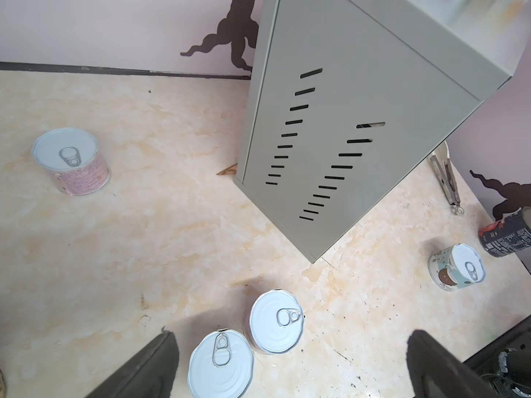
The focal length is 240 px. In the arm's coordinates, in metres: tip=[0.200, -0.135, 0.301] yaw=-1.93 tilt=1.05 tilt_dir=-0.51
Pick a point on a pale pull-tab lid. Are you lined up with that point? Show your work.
Pale pull-tab lid: at (221, 346)
Spot straight below the gripper: (236, 364)
Offset right in the image: about -0.019 m
Offset up in the image: about 0.017 m
Image right, in the arm's axes = (cos(yaw), sin(yaw)) = (cos(-1.93), sin(-1.93)) = (-0.352, -0.936)
Image up, in the arm's axes = (-sin(yaw), cos(yaw)) = (0.936, -0.352)
Move = offset right * image right + offset up * image up = -0.019 * (-0.352, -0.936) + 0.017 * (0.936, -0.352) = (0.023, 0.012) m
Target = tip + move = (0.200, -0.135) + (0.023, 0.012) = (0.223, -0.123) m
Length of the move = sqrt(0.023^2 + 0.012^2) = 0.026 m
Lined up (within 0.02 m)? 0.026 >= 0.02, so no
